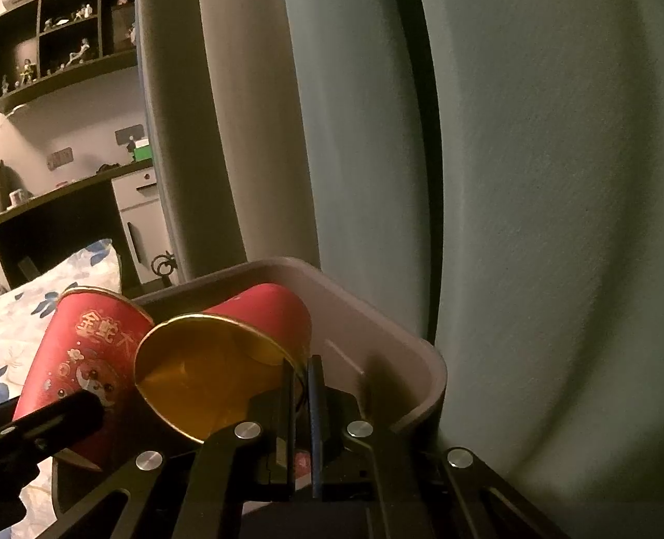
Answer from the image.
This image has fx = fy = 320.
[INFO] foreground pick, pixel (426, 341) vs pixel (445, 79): Pixel (445, 79)
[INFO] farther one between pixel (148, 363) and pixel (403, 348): Pixel (403, 348)
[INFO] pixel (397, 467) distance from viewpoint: 6.3 centimetres
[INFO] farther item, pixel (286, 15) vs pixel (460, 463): Pixel (286, 15)
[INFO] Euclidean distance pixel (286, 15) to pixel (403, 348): 29.2 centimetres
